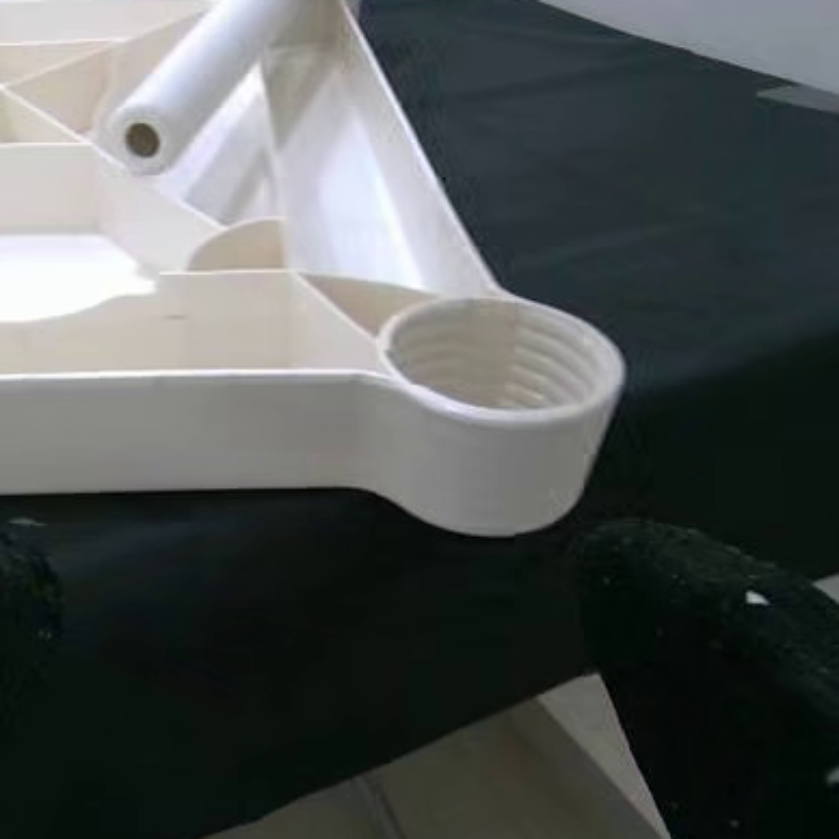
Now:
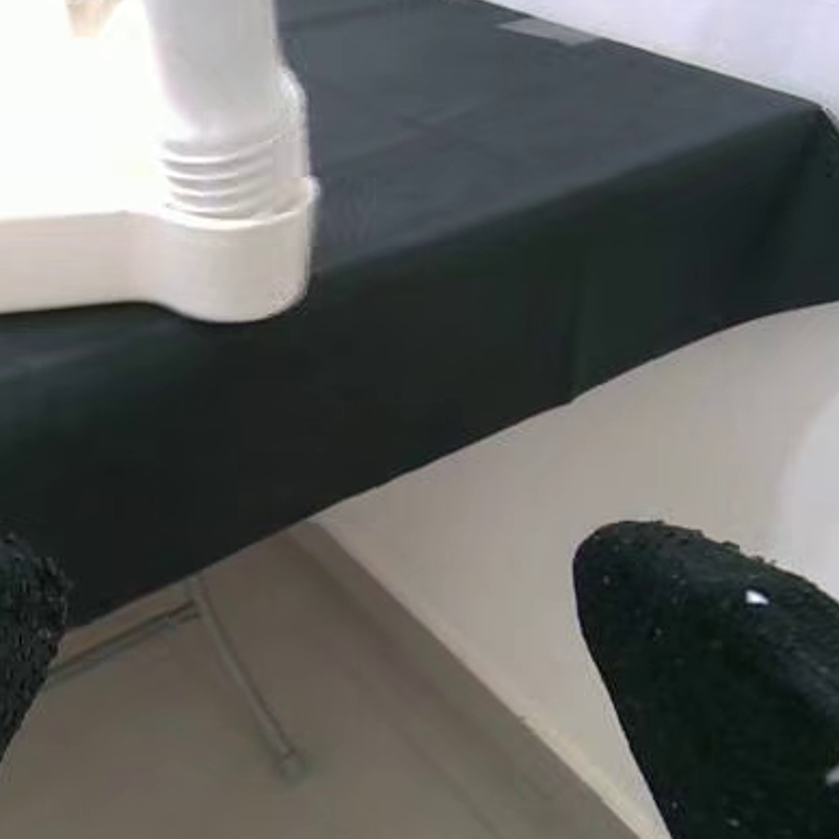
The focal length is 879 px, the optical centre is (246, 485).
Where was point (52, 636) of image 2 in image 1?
on the gripper
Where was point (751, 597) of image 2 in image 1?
on the gripper
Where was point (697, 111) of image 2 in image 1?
out of view
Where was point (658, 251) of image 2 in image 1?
out of view
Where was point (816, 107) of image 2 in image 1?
out of view
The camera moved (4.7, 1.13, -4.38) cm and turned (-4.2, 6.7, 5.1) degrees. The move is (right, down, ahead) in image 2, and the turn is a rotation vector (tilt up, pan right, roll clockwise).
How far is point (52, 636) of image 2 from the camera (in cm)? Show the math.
Same point in image 1: it moves with the camera, so can't triangulate
Estimated depth ≈ 10.1 cm
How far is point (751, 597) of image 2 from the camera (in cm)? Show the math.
Same point in image 1: it moves with the camera, so can't triangulate
Estimated depth ≈ 7.5 cm
